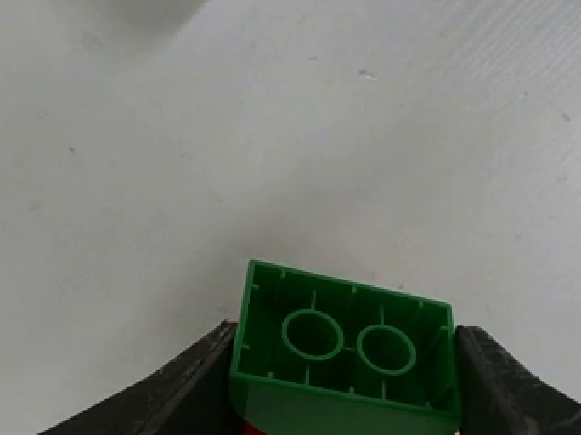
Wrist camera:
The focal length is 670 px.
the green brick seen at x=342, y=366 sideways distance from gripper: left by 0.1 cm
